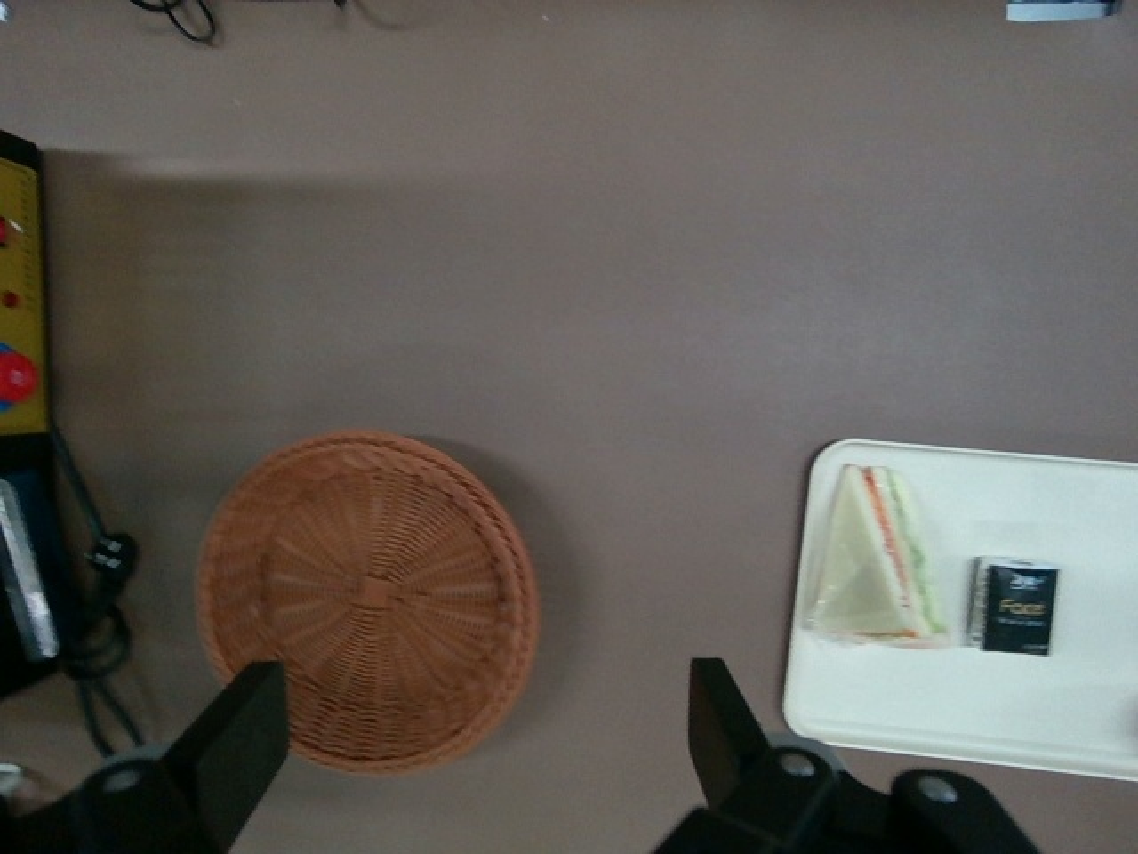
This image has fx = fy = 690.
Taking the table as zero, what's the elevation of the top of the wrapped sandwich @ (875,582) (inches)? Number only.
4.2
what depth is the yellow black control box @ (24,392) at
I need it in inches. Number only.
23.1
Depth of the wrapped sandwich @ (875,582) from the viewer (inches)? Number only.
20.4
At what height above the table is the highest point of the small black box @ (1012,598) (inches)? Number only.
1.0
